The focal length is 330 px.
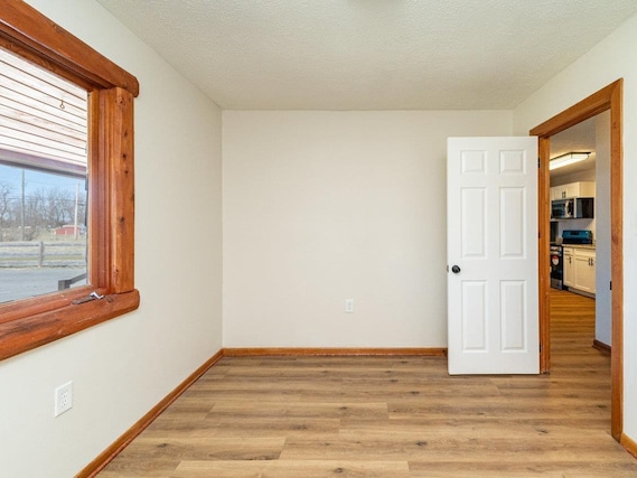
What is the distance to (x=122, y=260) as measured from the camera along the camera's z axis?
1.91m

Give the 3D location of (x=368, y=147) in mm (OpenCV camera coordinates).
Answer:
(499, -901, 3220)

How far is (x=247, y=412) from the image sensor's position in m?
2.27

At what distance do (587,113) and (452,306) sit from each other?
1686mm

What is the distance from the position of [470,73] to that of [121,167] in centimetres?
245

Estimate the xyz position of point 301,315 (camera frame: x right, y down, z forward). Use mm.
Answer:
(-161, 756, 3295)

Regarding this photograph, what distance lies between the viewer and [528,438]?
1881 millimetres

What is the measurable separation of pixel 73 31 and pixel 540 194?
329 cm

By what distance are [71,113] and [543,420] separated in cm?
326

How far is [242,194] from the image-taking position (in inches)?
130

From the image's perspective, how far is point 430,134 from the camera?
3178 mm

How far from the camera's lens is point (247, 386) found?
265 centimetres

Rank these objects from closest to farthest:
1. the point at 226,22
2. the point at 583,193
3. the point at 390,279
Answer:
1. the point at 226,22
2. the point at 390,279
3. the point at 583,193

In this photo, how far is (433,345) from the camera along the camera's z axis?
3.19 meters

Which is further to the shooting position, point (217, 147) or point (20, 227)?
point (217, 147)

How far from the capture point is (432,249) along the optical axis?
10.5ft

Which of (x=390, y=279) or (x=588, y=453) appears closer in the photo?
(x=588, y=453)

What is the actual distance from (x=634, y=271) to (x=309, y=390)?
7.28 feet

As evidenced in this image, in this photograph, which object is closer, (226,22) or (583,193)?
(226,22)

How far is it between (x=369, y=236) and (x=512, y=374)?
1703 millimetres

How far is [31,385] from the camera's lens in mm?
1442

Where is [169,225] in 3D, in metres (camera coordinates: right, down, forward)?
(-1.07, -0.10, 2.43)

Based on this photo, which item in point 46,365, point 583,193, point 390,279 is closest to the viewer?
point 46,365
